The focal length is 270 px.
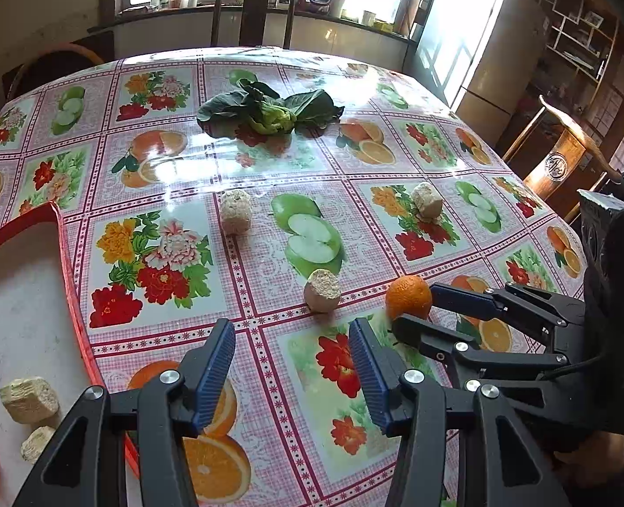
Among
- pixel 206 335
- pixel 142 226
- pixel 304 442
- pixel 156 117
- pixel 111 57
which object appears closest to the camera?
pixel 304 442

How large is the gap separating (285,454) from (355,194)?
225mm

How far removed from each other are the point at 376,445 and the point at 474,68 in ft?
5.112

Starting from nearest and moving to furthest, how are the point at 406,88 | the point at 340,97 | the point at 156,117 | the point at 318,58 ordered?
the point at 156,117
the point at 340,97
the point at 318,58
the point at 406,88

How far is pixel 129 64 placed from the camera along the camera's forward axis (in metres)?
0.250

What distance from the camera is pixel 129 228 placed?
0.177 meters

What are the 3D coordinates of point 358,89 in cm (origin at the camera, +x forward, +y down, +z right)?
(38.4, -27.0, 8.2)

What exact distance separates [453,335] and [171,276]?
179 mm

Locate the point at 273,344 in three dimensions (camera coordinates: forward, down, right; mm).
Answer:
(157, 56, -23)

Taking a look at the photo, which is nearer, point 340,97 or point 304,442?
point 304,442

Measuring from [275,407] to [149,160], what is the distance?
24.5 cm

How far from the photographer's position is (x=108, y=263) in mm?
156

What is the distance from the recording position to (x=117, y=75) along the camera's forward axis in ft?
0.784

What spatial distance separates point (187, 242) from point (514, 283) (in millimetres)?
252

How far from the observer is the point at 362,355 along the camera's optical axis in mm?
97

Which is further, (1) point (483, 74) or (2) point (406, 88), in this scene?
(1) point (483, 74)

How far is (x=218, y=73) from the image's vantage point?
30.3 cm

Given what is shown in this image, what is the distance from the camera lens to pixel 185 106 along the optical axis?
0.268 m

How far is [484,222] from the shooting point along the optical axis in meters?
0.292

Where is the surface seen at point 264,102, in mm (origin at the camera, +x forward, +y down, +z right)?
(285, -182, -54)

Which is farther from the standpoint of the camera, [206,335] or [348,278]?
[348,278]

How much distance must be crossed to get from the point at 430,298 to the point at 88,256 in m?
0.253

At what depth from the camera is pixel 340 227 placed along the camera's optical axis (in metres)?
0.227
